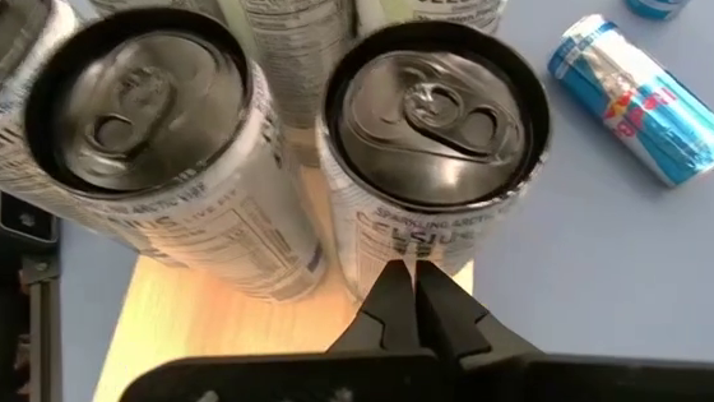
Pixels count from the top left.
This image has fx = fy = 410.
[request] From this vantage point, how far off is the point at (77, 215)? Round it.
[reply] Approximately 15 centimetres.
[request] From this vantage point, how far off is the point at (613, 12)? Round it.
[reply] Approximately 36 centimetres.
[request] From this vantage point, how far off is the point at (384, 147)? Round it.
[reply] Approximately 10 centimetres.
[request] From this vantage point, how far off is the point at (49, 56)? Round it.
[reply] Approximately 10 centimetres.
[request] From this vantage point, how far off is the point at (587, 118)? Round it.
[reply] Approximately 32 centimetres.
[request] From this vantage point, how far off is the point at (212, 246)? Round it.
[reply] Approximately 12 centimetres.
